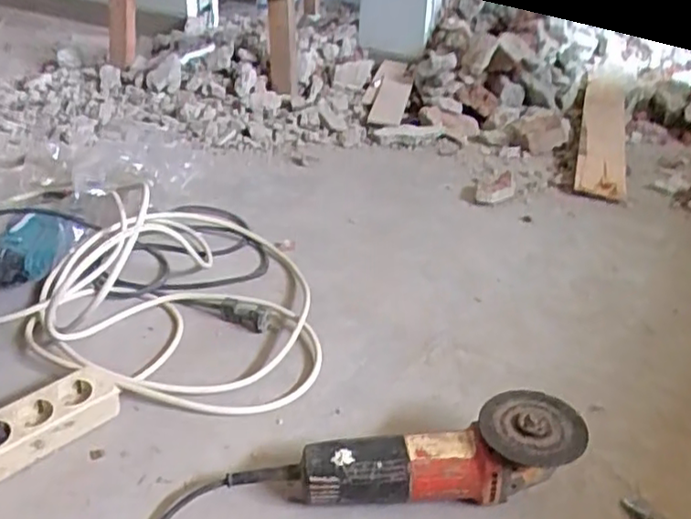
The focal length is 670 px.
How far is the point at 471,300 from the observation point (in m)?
0.965

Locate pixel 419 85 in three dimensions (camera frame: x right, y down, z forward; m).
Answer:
(0.187, -0.442, 1.697)

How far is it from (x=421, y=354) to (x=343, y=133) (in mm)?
802

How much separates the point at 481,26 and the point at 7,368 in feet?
4.918

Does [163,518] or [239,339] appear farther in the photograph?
[239,339]

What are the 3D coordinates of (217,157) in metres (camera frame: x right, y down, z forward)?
(-0.282, -0.226, 1.480)

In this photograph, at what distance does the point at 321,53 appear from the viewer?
1.774m

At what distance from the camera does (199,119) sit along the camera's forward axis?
59.19 inches

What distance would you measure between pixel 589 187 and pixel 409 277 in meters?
0.502

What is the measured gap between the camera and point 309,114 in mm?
1533

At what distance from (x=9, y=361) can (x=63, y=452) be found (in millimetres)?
182

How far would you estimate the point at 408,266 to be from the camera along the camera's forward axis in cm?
105.5

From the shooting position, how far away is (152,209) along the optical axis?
3.483 feet

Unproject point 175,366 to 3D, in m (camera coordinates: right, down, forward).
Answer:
(-0.209, 0.132, 0.820)

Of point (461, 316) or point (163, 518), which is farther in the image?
point (461, 316)

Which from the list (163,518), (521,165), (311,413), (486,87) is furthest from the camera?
(486,87)

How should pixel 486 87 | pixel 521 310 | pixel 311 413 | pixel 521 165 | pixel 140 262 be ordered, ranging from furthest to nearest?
pixel 486 87 → pixel 521 165 → pixel 140 262 → pixel 521 310 → pixel 311 413

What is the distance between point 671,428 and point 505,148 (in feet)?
2.884

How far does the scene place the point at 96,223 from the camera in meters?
1.053

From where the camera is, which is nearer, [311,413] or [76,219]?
[311,413]

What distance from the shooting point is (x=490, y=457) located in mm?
628

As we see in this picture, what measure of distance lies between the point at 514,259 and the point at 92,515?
728 mm

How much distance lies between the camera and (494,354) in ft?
2.845
